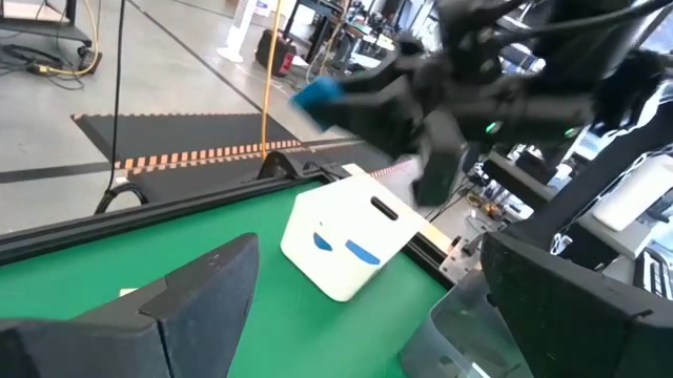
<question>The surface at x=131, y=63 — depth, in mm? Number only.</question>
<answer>2536</answer>
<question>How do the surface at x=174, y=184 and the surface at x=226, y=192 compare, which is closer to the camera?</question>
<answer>surface at x=226, y=192</answer>
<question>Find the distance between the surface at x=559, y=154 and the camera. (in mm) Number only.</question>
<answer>274</answer>
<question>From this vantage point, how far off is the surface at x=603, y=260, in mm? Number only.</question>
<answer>839</answer>
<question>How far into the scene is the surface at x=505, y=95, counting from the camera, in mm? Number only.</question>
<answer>239</answer>
